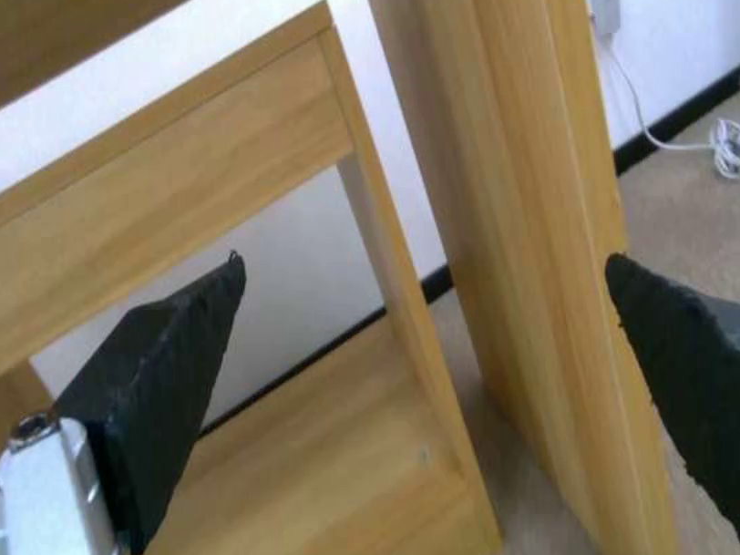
How distant is the surface at 2,170 from the surface at 670,29?
Options: 2.673 m | 1.350 m
Answer: 1.350 m
How far from the surface at 82,119 is the surface at 659,50?
Options: 0.560 m | 1.184 m | 2.504 m
Answer: 1.184 m
Camera distance of the surface at 739,440?
Options: 0.289 m | 0.150 m | 0.555 m | 0.078 m
Answer: 0.078 m
Looking at this photo, what's the depth of the surface at 659,50?
Options: 0.968 m | 0.563 m
Answer: 0.968 m
Give me the depth of the surface at 670,29.
Options: 0.652 m | 1.412 m | 0.444 m | 0.960 m
Answer: 0.960 m
From the camera, how far is the surface at 2,170?
Options: 1.532 m | 0.405 m | 0.787 m | 0.208 m
Answer: 0.787 m
